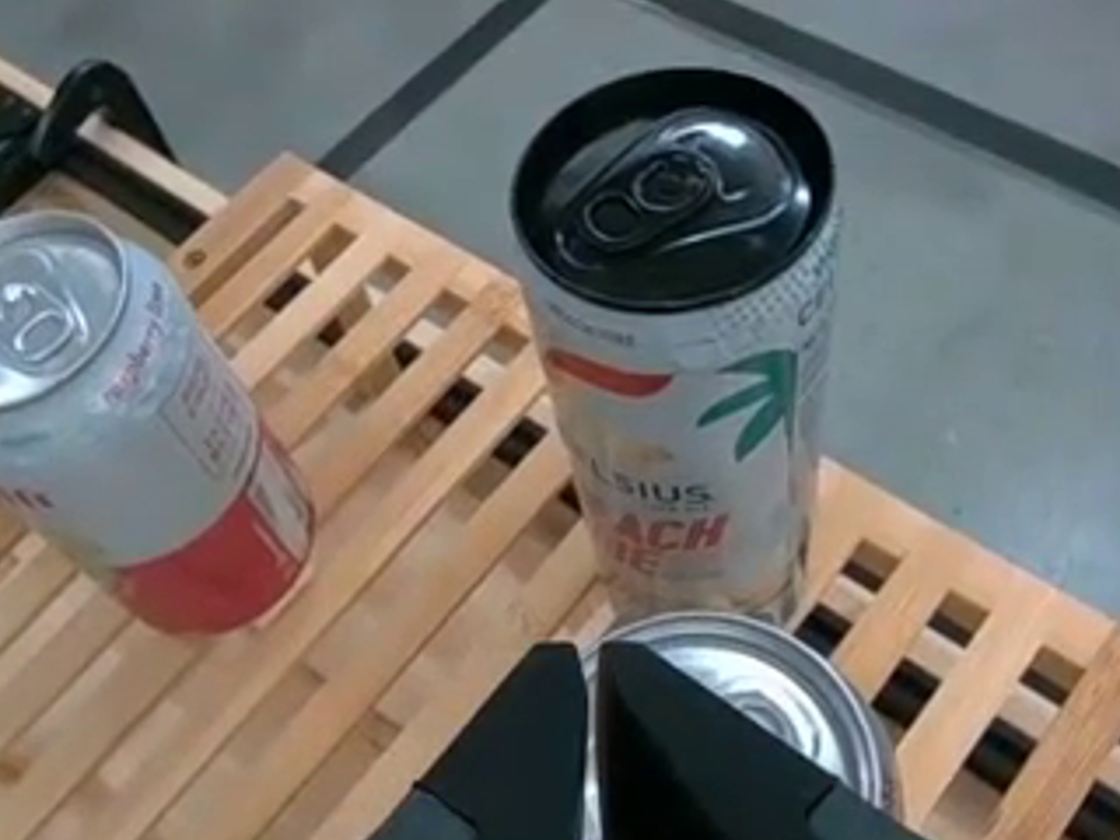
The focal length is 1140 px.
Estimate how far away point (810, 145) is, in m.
0.190
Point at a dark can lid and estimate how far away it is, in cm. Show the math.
Pixel: (680, 176)
Endpoints: (512, 190), (834, 190)
Apparent size = 834 - 512 = 322 px
Physical size ≈ 5.4 cm
Depth = focal length × physical size / apparent size = 1140 × 5.4 / 322 = 19.1 cm
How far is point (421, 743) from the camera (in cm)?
31.3
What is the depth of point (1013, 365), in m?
1.459
